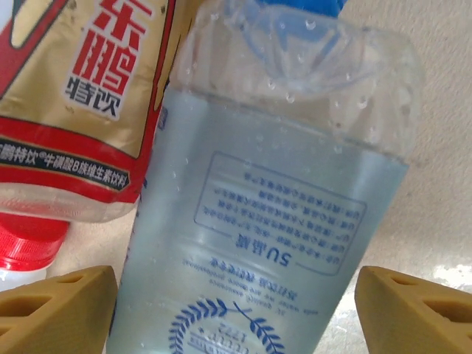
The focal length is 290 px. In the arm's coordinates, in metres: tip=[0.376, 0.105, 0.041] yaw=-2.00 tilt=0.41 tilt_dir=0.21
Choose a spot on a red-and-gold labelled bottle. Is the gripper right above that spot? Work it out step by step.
Red-and-gold labelled bottle: at (82, 88)
Spot straight below the gripper: (236, 280)
Gap right in the picture ≈ -0.027 m
Gap up in the picture ≈ 0.057 m
Picture right, in the arm's axes = (cos(yaw), sin(yaw)) = (cos(-2.00), sin(-2.00)) = (-0.416, -0.909)
Picture up, in the arm's axes = (-sin(yaw), cos(yaw)) = (0.909, -0.416)
Move = gap right × picture right + gap up × picture up = -0.027 × (-0.416, -0.909) + 0.057 × (0.909, -0.416) = (0.063, 0.001) m
Goal = tip + move = (0.376, 0.105) + (0.063, 0.001) = (0.439, 0.106) m
Length of the move = √(0.063² + 0.001²) = 0.063 m
Lined up (within 0.02 m)? 0.063 ≥ 0.02, so no
